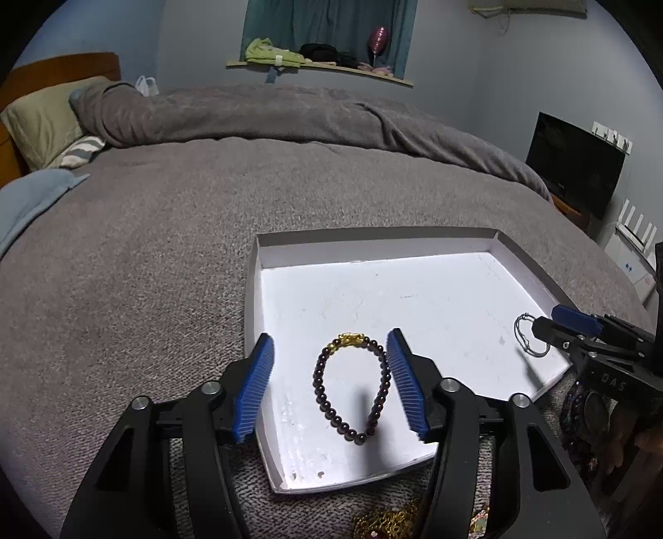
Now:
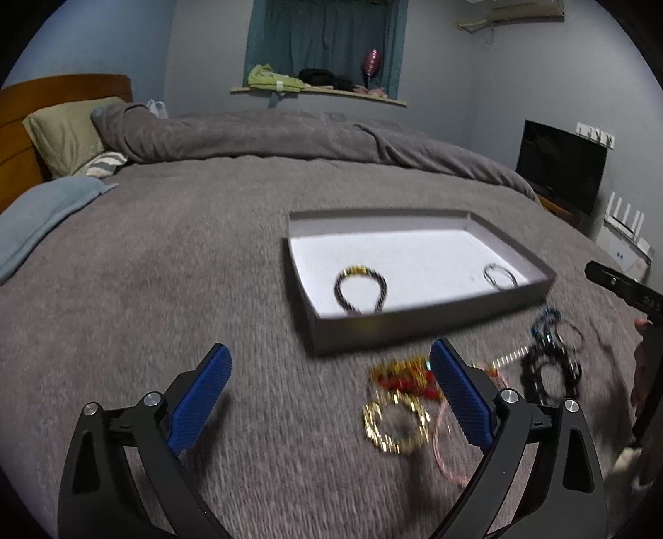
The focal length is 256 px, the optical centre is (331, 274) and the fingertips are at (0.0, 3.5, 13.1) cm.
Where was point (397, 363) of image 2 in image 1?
[393, 514]
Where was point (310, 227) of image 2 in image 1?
[289, 254]
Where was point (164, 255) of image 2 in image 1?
[106, 291]
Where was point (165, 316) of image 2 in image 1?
[101, 399]
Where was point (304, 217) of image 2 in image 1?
[279, 240]
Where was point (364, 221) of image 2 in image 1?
[362, 244]
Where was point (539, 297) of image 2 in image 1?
[574, 369]
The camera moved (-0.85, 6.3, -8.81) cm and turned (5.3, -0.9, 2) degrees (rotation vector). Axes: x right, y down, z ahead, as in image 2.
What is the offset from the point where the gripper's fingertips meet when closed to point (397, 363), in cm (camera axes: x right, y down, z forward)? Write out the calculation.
In image 1: (393, 514)
Lens distortion: too large to triangulate
Estimated depth ≈ 15.7 cm
Right of the camera ≈ 4.3 cm
Down from the camera ≈ 5.8 cm
From the fingertips = (right, down, depth) - fingertips = (4.3, 5.8, 15.7) - (0.0, 3.5, 13.1) = (4.3, 2.3, 2.6) cm
Would closing now pinch that exact spot? no
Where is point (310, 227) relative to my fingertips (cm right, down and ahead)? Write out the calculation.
In image 1: (289, 254)
Lens distortion: small
Without the rotation = (289, 254) rotated by (-5.3, 0.9, -2) degrees = (293, 279)
Parallax in y = 279 - 227 = 52 px
Pixels from centre = 279 - 274 = 5 px
Depth = (focal length · move down - pixels from centre · move ahead) / parallax = (256 · 6.3 - 5 · (-8.81)) / 52 = (1612.8 - (-44.05)) / 52 = 1656.85 / 52 = 31.9 cm
Right of the camera = (x - centre x) · depth / focal length = (310 - 331) · 31.9 / 256 = -2.6 cm
Down from the camera = (y - centre y) · depth / focal length = (227 - 274) · 31.9 / 256 = -5.9 cm
From the fingertips = (right, down, depth) - fingertips = (-2.6, -5.9, 31.9) - (0.0, 3.5, 13.1) = (-2.6, -9.4, 18.8) cm
Would closing now pinch that exact spot? no
